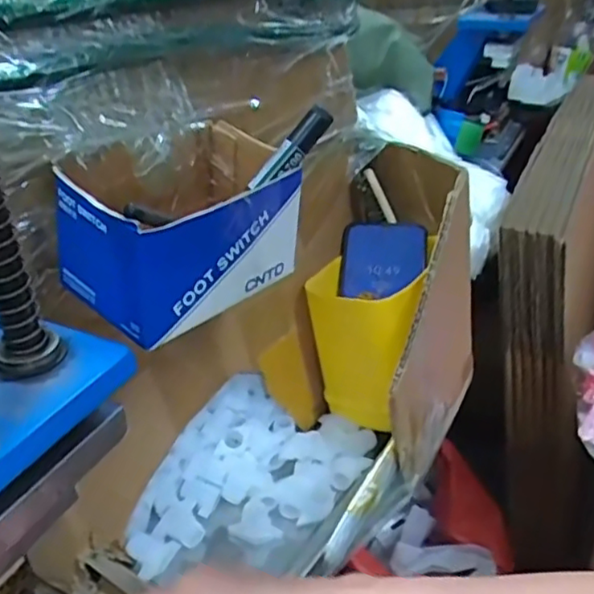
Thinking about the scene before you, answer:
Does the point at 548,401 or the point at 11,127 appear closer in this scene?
the point at 11,127

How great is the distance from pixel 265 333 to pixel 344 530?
0.165 meters

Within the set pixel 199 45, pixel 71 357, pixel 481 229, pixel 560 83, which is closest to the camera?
pixel 71 357

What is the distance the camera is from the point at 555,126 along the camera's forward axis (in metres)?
1.135

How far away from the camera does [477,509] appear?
0.963m

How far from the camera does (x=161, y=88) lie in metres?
0.391

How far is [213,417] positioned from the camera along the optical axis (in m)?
0.532

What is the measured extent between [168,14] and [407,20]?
3.454 ft

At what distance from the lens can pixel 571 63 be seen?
1.554 metres

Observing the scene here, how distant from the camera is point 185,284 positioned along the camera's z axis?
0.334 meters

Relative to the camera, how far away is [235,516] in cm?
50.1

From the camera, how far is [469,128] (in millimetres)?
1155

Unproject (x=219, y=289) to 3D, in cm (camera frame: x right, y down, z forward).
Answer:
(-4.3, -0.4, 35.4)

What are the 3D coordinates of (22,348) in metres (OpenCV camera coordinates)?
(-0.126, 0.024, 0.293)

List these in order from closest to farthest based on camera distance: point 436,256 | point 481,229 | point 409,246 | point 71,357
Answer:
point 71,357 → point 436,256 → point 409,246 → point 481,229

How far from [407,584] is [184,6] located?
0.354m

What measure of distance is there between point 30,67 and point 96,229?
88 mm

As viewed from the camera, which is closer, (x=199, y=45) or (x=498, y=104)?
(x=199, y=45)

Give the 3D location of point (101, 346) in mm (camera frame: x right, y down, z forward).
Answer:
(-95, 24, 311)

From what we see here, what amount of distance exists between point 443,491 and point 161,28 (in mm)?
886

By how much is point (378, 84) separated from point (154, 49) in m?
0.794

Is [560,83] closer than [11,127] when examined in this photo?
No

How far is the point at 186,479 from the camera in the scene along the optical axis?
504 mm
